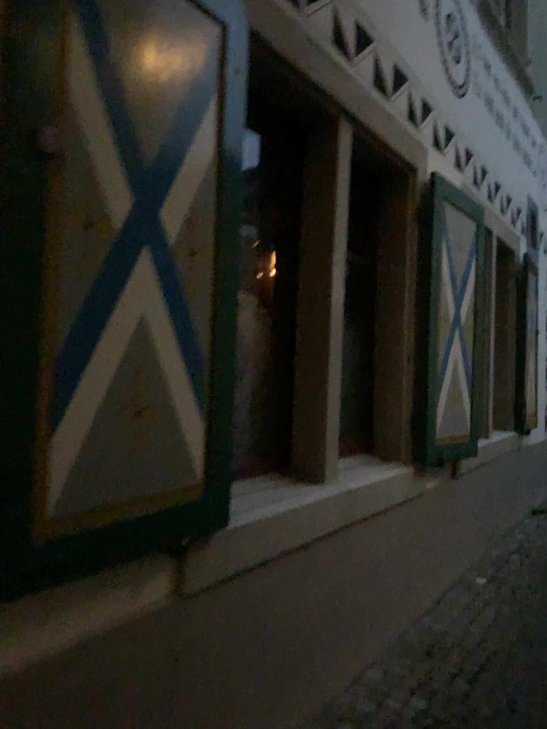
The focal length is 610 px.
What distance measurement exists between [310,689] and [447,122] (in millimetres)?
3155

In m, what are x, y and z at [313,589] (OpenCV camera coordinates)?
(0.15, 0.88, 2.28)

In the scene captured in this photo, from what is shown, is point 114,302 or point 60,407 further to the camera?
point 114,302

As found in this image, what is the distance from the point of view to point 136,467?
1.46 metres

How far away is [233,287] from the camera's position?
1770 millimetres

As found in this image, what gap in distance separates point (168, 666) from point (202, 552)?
303mm

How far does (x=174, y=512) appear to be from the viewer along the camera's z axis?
1.56 m

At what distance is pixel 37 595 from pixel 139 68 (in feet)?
3.99

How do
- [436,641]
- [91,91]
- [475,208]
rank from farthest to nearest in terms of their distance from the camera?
[475,208], [436,641], [91,91]

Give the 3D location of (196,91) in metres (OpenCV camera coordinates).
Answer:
(-0.20, -0.70, 1.61)

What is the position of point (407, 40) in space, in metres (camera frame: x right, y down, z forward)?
(0.68, -1.60, 3.06)

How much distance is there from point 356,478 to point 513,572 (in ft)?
6.23

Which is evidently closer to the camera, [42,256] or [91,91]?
[42,256]

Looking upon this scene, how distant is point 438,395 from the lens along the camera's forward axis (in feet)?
10.8

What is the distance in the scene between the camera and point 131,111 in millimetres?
1408

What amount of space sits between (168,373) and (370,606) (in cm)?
174

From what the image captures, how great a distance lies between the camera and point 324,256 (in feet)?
8.13

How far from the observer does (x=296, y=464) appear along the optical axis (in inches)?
97.6

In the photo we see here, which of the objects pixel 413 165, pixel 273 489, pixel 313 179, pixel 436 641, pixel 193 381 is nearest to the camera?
pixel 193 381

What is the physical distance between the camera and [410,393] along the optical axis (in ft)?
10.3

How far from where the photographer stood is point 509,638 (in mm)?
3000

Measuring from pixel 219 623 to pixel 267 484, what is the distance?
620 millimetres
